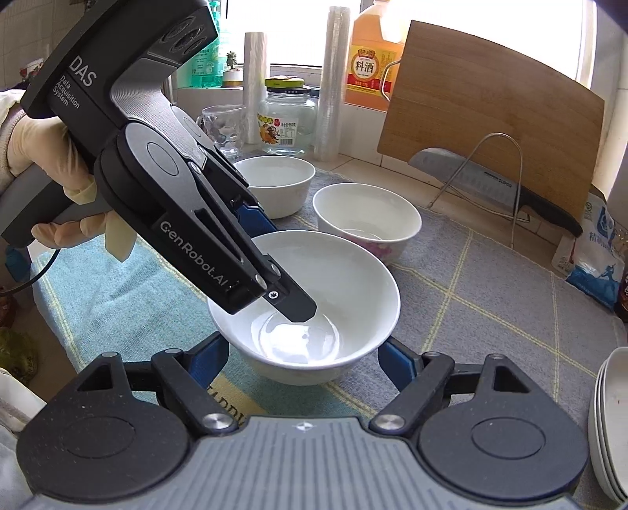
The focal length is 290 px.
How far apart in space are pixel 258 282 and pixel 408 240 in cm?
18.1

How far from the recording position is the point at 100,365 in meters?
0.07

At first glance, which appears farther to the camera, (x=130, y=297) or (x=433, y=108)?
(x=433, y=108)

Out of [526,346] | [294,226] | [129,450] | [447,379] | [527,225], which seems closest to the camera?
[129,450]

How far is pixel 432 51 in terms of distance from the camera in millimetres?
328

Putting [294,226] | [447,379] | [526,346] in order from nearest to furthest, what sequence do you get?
[447,379] → [526,346] → [294,226]

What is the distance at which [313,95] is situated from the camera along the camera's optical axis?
0.51 metres

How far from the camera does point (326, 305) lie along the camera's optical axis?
0.19m

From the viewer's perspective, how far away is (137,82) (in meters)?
0.10

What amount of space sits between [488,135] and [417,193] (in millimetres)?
160

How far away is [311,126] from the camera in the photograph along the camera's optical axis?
19.64 inches

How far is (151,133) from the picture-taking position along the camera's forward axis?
98mm

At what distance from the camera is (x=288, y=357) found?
16.4cm

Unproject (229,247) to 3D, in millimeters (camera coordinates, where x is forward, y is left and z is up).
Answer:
(107, 28, 8)

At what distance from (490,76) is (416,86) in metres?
0.12

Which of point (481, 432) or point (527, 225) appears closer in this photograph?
point (481, 432)

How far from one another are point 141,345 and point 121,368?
0.497 ft

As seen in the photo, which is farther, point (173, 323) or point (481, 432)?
point (173, 323)

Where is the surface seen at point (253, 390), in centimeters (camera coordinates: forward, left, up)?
(19.0, 3.5, -8.5)

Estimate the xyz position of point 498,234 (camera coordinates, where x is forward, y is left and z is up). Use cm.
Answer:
(37.9, -30.3, 5.4)

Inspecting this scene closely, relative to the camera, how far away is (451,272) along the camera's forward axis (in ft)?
0.99

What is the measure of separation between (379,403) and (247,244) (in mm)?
147

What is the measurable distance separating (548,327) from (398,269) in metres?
0.20
